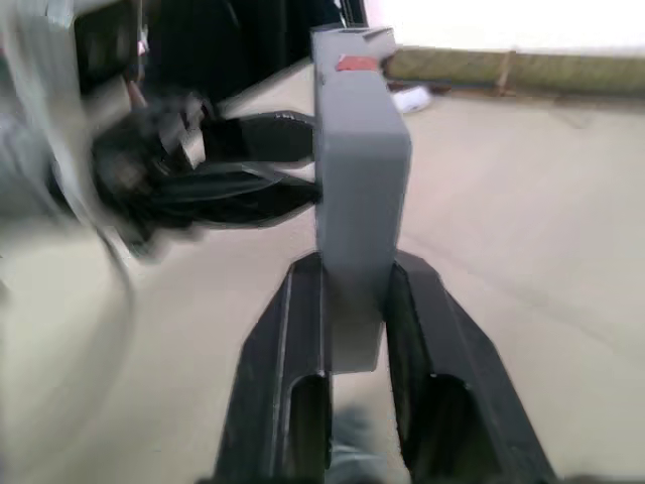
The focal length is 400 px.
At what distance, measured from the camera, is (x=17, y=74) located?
14.3 centimetres

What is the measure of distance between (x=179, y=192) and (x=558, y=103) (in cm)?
50.6

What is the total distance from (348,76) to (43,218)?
0.177 meters

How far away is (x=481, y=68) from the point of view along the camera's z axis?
54.4 centimetres

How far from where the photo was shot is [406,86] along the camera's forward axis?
616 millimetres

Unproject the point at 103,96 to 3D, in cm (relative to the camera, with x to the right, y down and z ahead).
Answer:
(-9.3, -6.3, 16.9)

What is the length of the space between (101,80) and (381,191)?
0.489ft

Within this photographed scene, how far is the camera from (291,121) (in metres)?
0.201

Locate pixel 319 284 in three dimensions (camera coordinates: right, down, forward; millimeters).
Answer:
(0, 9, 78)

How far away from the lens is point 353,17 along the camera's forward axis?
1052 mm

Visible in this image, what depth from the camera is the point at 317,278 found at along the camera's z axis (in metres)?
0.080

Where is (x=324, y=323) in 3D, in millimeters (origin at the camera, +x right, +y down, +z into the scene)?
(1, 14, 67)

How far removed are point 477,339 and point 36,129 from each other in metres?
0.182

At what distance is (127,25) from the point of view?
16.7 centimetres

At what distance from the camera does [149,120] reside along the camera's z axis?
17.5cm

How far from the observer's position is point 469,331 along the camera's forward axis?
6.8cm

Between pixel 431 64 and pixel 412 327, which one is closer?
pixel 412 327

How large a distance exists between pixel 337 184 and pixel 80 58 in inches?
5.24

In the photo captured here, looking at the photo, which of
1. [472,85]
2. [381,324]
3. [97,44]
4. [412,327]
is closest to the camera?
[412,327]

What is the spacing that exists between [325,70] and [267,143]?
0.103m

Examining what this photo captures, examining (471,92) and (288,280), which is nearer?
(288,280)

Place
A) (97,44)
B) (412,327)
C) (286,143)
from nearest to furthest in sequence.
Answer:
(412,327) < (97,44) < (286,143)

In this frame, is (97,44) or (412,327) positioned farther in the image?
(97,44)
